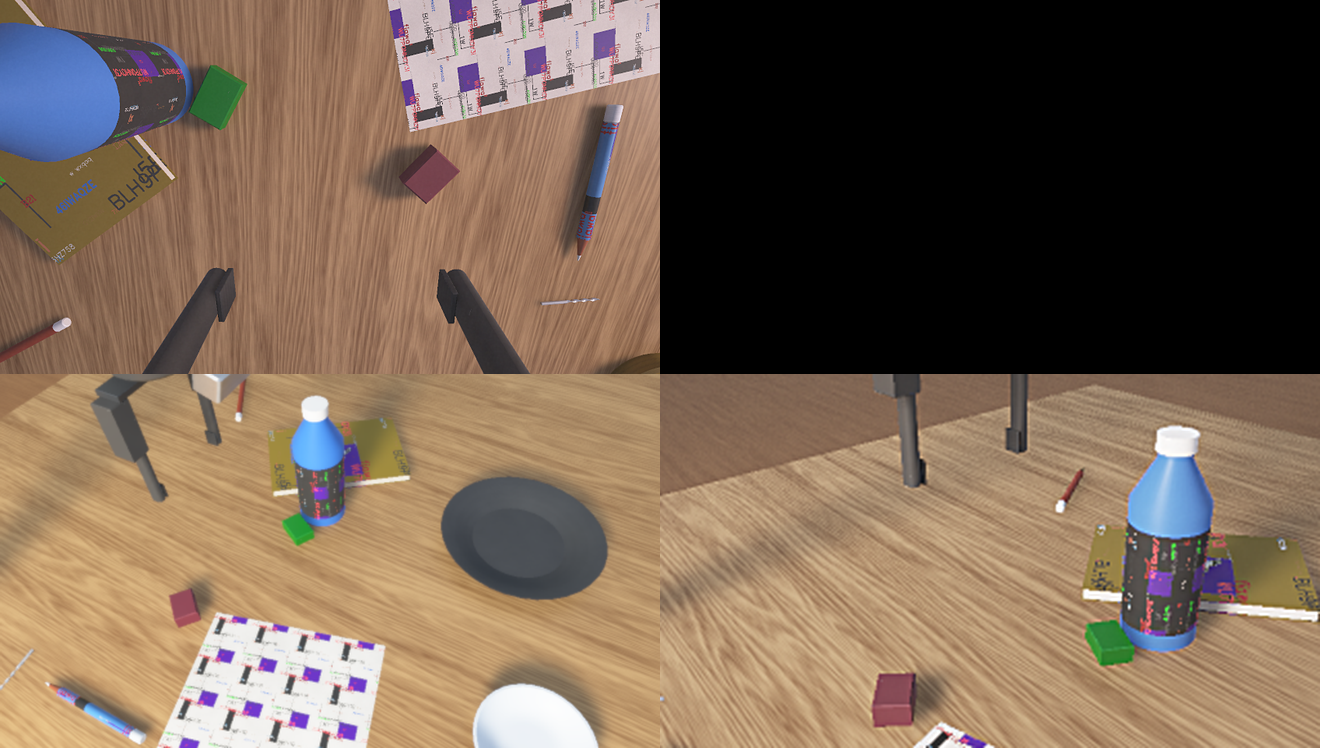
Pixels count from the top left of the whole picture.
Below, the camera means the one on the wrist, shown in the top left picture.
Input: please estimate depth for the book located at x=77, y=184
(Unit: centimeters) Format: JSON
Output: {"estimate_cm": 30.0}
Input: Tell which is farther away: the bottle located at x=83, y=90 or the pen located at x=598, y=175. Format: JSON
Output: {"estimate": "pen"}
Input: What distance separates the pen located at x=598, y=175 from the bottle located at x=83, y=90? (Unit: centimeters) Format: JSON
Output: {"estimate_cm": 36.6}
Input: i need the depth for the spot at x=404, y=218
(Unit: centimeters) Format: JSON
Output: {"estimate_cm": 32.1}
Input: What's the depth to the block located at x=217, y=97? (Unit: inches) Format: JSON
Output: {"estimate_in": 10.7}
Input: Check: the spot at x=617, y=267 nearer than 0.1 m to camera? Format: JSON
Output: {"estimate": false}
